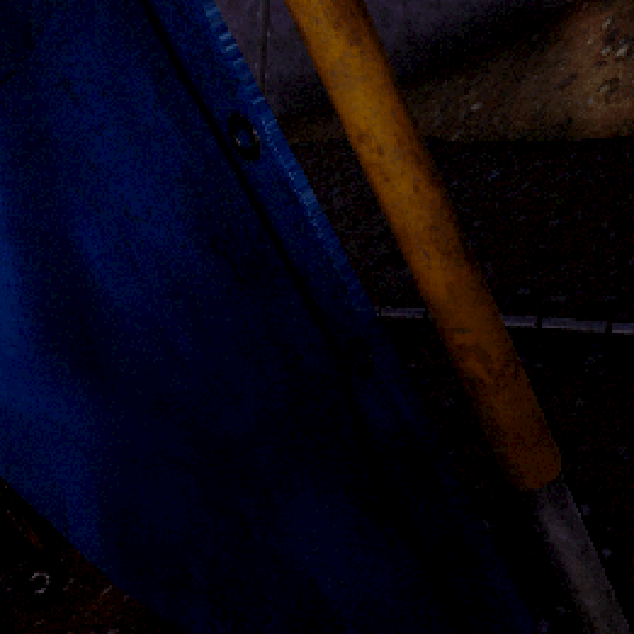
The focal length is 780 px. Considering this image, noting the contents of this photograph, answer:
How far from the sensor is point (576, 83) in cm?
570

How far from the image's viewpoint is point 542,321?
3.31 meters

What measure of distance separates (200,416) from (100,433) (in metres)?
0.80

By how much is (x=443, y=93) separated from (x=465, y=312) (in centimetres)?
714

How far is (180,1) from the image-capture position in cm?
99

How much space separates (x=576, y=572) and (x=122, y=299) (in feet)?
3.44

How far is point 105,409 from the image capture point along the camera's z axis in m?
2.29

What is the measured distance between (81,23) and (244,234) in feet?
1.32

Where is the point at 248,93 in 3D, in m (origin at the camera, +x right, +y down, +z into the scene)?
(-0.09, -0.30, 1.02)

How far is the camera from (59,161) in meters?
1.52

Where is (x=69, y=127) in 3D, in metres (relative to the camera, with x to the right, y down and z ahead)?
(-0.44, -0.35, 1.41)

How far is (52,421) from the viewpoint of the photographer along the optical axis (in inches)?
112

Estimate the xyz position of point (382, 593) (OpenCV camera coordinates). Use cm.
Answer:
(13, 50, 149)

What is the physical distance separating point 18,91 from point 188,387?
72cm

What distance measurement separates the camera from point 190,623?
7.92 feet

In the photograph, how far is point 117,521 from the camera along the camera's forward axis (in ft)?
9.47

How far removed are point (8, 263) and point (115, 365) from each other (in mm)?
366

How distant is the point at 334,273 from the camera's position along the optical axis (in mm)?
1144
